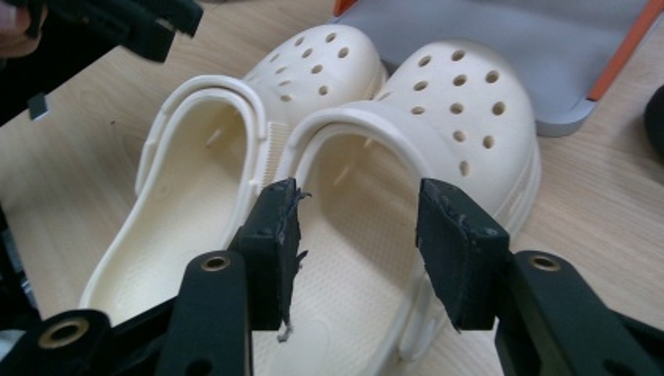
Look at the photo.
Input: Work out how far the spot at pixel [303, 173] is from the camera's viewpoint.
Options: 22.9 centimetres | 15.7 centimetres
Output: 15.7 centimetres
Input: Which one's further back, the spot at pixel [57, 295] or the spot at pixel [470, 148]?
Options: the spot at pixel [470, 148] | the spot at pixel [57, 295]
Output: the spot at pixel [57, 295]
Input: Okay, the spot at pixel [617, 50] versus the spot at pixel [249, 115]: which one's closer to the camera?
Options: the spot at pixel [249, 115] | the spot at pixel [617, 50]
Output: the spot at pixel [249, 115]
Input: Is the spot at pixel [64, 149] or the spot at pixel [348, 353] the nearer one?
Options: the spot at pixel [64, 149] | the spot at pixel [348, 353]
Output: the spot at pixel [348, 353]
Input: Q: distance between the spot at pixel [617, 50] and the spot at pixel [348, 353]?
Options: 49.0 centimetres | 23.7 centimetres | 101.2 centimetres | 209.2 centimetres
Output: 23.7 centimetres
